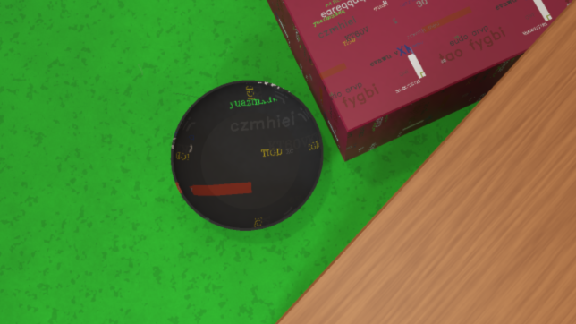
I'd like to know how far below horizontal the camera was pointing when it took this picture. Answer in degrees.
78
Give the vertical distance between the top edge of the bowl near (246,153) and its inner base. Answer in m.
0.017
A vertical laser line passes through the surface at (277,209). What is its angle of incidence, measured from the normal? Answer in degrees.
43
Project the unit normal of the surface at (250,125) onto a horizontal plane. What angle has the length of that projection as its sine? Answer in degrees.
0
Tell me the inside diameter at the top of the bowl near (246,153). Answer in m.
0.081
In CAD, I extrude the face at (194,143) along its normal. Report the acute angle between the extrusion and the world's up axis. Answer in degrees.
40
